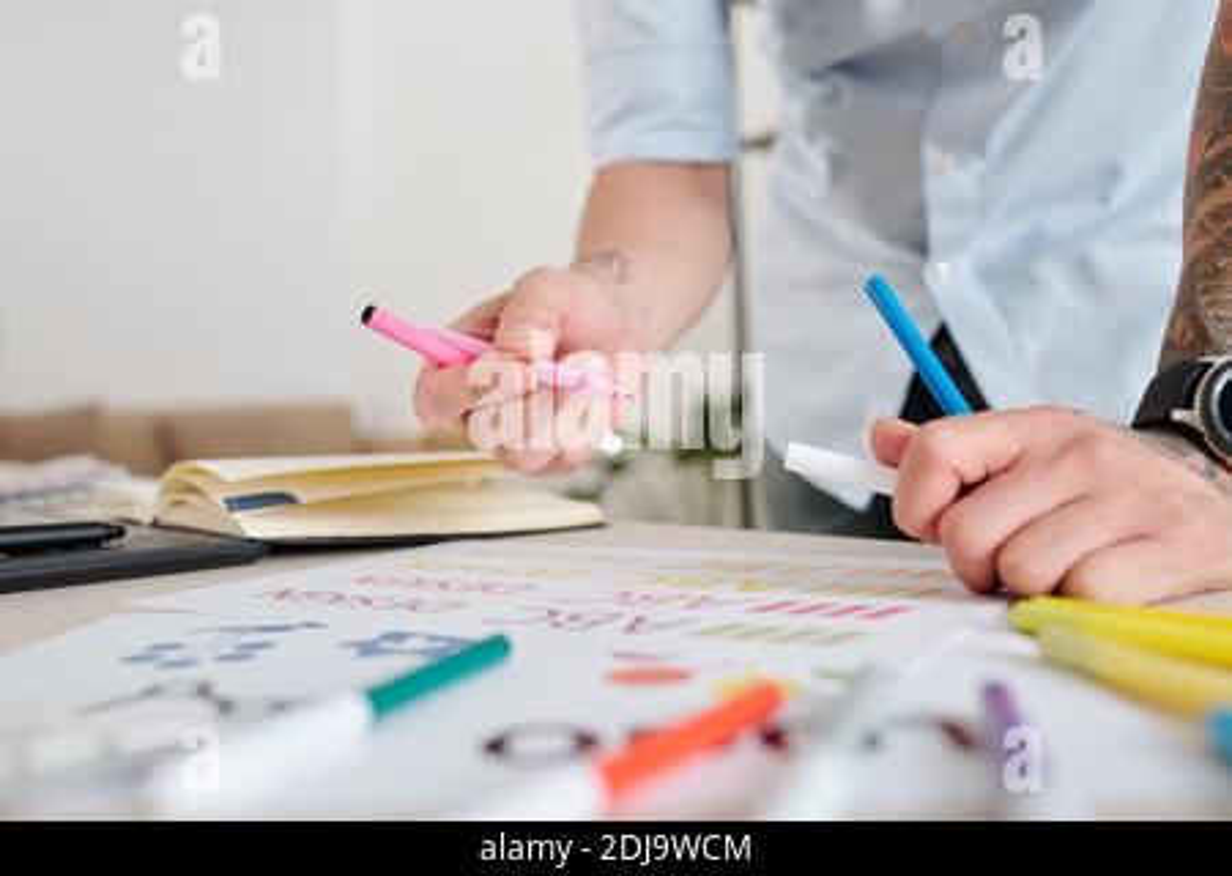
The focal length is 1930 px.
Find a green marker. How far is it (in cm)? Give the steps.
Location: (305, 737)
Endpoints: (151, 808), (507, 641)
Size in the image = √((507 − 151)² + (808 − 641)²) = 393 px
Real size ≈ 12.6 cm
Depth = focal length × real size ÷ size in the image = 1930 × 12.6 ÷ 393 = 61.9 cm
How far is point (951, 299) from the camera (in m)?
1.241
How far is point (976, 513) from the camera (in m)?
0.810
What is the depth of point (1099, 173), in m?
1.241
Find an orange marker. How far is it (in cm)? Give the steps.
Location: (628, 765)
Endpoints: (453, 817), (781, 699)
Size in the image = √((781 − 453)² + (817 − 699)²) = 349 px
Real size ≈ 10.8 cm
Depth = focal length × real size ÷ size in the image = 1930 × 10.8 ÷ 349 = 59.7 cm
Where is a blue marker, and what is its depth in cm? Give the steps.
Location: (918, 349)
Endpoints: (871, 277), (962, 414)
Size in the image = √((962 − 871)² + (414 − 277)²) = 164 px
Real size ≈ 7.6 cm
Depth = focal length × real size ÷ size in the image = 1930 × 7.6 ÷ 164 = 89.4 cm
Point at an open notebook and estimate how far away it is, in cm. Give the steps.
Location: (360, 496)
Endpoints: (162, 496), (600, 513)
Size in the image = √((600 − 162)² + (513 − 496)²) = 438 px
Real size ≈ 25.2 cm
Depth = focal length × real size ÷ size in the image = 1930 × 25.2 ÷ 438 = 111.0 cm
